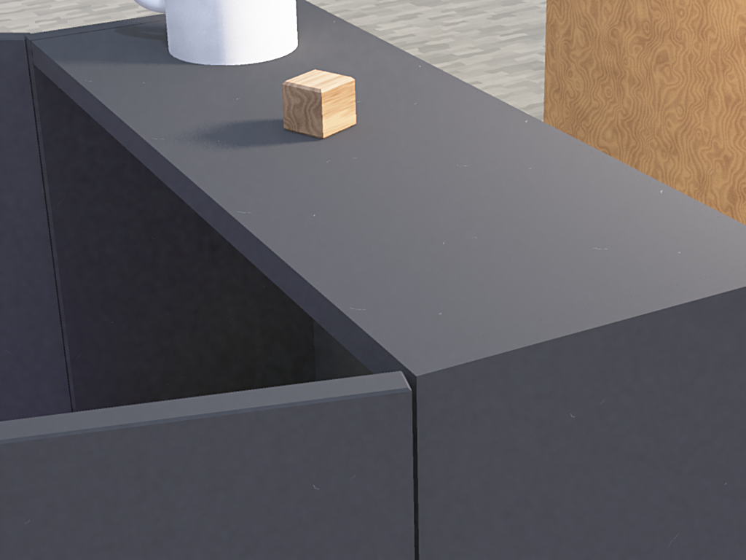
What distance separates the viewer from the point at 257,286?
3.443 ft

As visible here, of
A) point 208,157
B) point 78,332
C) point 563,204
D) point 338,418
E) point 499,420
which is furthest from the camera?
point 78,332

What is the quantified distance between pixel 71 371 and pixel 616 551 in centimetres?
51.0

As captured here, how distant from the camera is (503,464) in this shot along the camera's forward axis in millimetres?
550

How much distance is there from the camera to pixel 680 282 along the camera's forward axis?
0.580 meters

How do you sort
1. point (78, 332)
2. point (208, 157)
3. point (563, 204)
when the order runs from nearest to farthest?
point (563, 204) < point (208, 157) < point (78, 332)

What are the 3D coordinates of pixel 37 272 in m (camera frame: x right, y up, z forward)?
(-0.220, 0.005, 0.984)

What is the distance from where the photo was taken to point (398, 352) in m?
0.533

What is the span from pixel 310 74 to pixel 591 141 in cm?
76.9

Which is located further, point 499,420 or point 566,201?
point 566,201

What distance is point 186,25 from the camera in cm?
85.3

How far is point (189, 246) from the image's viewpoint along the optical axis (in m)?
1.013

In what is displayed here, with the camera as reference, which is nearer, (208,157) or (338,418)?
(338,418)

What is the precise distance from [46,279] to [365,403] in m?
0.524

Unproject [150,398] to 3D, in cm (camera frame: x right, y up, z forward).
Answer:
(-15.4, -8.2, 104.3)

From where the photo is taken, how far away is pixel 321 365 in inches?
42.78

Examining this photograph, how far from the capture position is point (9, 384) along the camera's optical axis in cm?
102.2

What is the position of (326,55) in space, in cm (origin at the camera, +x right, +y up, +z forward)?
(-2.7, 13.0, 86.8)

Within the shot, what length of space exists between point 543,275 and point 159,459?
17.5 centimetres

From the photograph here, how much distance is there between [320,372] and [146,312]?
0.473 feet

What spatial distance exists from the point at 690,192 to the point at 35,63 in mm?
675

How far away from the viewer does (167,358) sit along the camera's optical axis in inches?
40.84

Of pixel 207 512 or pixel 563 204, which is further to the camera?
pixel 563 204
